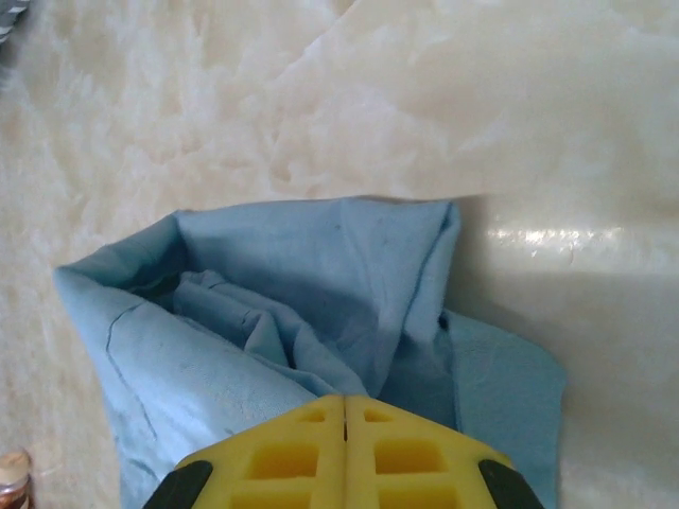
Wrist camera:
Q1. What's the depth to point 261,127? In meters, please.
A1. 0.207

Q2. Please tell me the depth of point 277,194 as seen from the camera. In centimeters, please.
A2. 20.6

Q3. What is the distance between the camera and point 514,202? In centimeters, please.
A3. 14.4

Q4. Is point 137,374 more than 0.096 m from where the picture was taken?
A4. Yes.

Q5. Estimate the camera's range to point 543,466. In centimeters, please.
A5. 14.2

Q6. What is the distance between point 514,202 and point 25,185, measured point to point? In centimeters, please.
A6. 43.5

